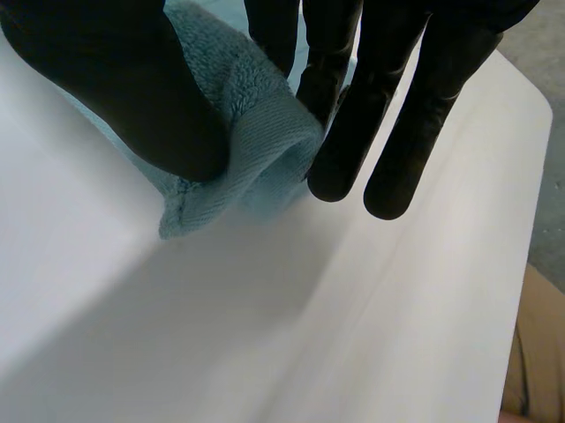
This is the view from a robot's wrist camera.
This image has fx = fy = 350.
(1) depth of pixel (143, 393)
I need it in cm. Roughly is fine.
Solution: Its depth is about 16 cm.
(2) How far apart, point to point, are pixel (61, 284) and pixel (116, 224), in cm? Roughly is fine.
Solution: Straight line: 4 cm.
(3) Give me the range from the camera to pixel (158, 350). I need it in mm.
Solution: About 171 mm.
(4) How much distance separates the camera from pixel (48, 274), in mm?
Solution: It's roughly 163 mm from the lens.
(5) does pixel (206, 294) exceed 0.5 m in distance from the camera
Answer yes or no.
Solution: No.
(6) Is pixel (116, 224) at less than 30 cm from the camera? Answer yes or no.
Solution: Yes.
